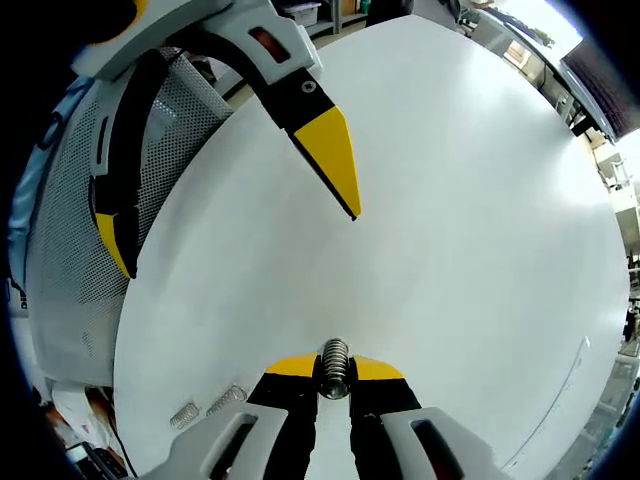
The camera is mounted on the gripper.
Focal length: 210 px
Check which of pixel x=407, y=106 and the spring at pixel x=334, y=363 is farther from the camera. pixel x=407, y=106
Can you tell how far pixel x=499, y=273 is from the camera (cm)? 13.9 centimetres
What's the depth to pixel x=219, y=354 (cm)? 14.0 centimetres
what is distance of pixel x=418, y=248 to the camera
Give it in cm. 14.4 centimetres
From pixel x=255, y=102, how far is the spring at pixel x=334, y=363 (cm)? 23.5 centimetres
